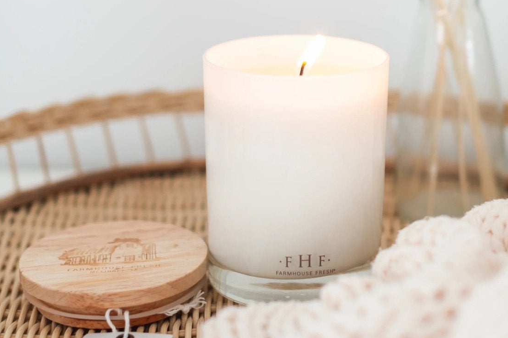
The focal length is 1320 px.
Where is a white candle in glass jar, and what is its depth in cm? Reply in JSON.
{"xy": [294, 155], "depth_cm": 56.3}
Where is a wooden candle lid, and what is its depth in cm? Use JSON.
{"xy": [113, 271], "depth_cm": 58.1}
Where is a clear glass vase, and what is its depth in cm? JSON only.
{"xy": [449, 105], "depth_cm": 68.3}
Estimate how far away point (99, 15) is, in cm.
80.6
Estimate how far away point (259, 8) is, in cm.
79.9
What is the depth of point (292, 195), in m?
0.566
